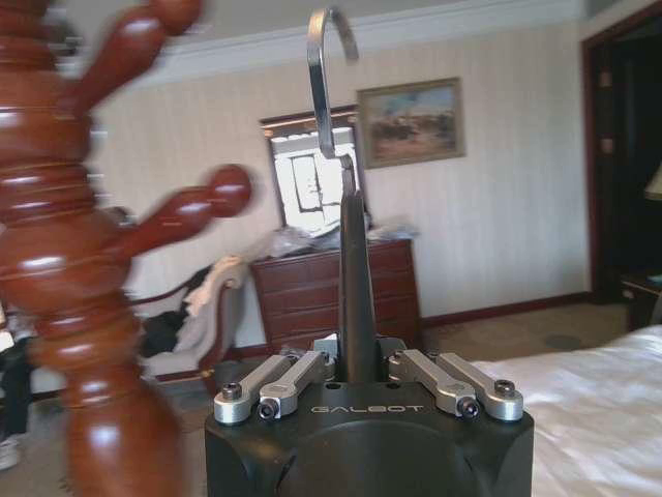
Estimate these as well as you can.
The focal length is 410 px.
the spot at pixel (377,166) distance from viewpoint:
10.8 feet.
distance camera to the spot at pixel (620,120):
10.3 feet.
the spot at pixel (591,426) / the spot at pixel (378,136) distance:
8.5 feet.
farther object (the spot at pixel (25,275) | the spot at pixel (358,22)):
The spot at pixel (358,22).
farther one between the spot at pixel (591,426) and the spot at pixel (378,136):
The spot at pixel (378,136).
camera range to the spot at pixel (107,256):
0.9 feet.
